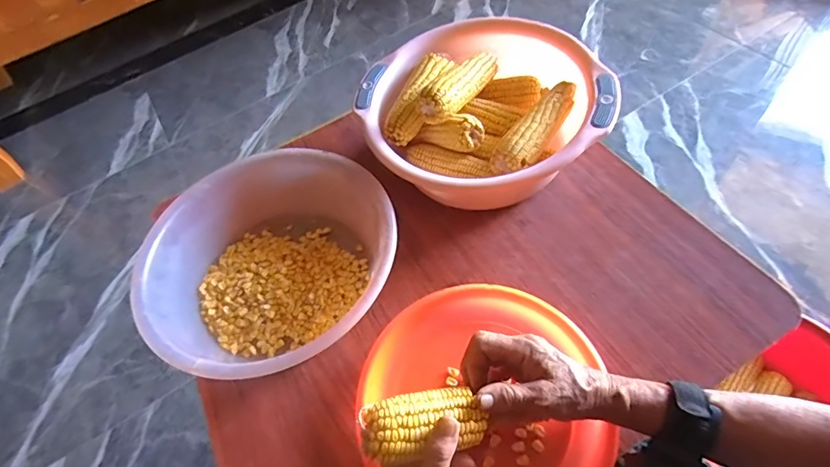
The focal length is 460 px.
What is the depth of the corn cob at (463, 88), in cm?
58.5
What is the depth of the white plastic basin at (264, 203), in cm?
52.6
